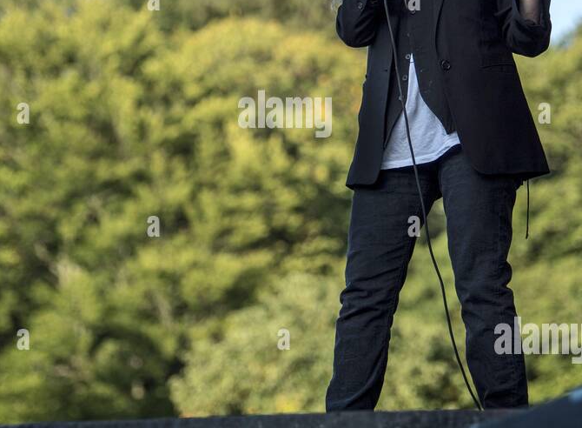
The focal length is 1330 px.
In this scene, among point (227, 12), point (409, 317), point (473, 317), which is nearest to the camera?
point (473, 317)

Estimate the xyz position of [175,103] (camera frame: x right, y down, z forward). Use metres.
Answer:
(-2.34, -2.21, 26.73)

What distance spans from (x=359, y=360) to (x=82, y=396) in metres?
21.6

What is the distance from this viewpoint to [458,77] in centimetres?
304

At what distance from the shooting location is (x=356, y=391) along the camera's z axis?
3010 millimetres

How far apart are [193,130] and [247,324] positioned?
5.02m

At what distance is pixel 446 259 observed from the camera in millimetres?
23023

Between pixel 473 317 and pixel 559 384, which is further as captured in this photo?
pixel 559 384

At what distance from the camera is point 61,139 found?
26.0m

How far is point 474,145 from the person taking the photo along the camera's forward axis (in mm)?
2969

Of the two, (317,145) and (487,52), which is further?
(317,145)

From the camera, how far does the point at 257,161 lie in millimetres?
25962

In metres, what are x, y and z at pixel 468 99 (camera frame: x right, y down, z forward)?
(0.40, -0.26, 3.01)

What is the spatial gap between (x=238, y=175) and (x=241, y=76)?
3197mm

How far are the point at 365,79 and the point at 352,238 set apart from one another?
1.33ft

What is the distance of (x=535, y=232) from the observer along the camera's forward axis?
26.0 metres

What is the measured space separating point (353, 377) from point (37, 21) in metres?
25.5

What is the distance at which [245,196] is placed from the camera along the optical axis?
25600mm

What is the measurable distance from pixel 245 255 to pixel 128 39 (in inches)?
205

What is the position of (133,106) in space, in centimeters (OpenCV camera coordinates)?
(-312, -212, 2626)

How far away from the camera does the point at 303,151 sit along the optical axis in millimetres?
26457

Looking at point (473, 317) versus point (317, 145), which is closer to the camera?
point (473, 317)

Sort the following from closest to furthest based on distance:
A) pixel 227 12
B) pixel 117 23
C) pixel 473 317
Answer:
pixel 473 317, pixel 117 23, pixel 227 12
